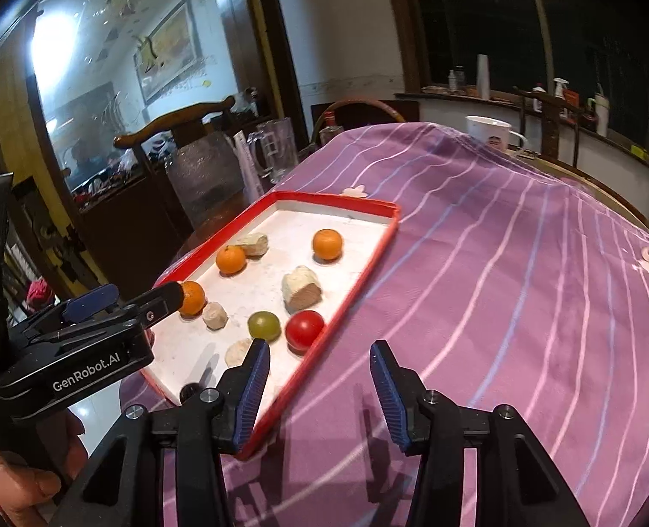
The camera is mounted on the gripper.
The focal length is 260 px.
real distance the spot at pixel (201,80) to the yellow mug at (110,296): Not in the image
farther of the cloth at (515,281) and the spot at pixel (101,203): The spot at pixel (101,203)
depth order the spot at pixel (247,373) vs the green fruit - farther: The green fruit
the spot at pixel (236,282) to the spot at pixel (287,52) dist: 68.7 inches
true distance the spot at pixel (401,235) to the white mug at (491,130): 13.9 inches
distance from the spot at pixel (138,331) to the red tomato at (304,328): 4.8 inches
